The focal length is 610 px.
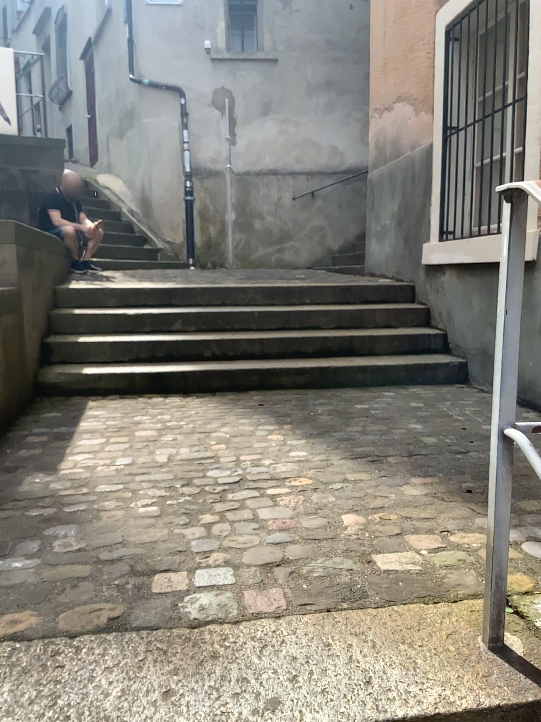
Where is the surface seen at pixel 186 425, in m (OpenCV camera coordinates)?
(-0.40, 0.35, 2.94)

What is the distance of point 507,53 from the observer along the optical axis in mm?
3648

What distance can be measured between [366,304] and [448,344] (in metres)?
0.76

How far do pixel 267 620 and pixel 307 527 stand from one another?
1.59ft

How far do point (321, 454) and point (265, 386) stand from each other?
1.28m

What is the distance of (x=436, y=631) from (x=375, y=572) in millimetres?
269

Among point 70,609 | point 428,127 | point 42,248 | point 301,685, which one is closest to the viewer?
point 301,685

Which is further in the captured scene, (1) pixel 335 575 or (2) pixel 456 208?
(2) pixel 456 208

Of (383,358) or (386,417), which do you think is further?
(383,358)

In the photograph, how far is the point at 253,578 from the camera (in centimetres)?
148

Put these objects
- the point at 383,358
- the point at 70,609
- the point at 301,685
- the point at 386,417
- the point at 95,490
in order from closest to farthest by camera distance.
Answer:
1. the point at 301,685
2. the point at 70,609
3. the point at 95,490
4. the point at 386,417
5. the point at 383,358

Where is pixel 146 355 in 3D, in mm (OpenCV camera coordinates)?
(-796, 15, 3926)

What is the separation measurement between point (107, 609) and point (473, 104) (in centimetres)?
388

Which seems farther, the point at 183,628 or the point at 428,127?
the point at 428,127

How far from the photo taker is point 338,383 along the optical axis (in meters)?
3.80

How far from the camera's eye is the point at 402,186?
4789mm

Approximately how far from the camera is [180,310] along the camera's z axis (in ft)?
14.6

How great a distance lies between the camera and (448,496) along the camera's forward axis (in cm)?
200

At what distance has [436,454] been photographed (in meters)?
2.46

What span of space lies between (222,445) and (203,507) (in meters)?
0.69

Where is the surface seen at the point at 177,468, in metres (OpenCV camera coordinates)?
(-0.35, 0.44, 2.32)

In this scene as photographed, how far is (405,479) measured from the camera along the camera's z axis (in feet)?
7.12

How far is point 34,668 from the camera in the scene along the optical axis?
45.4 inches
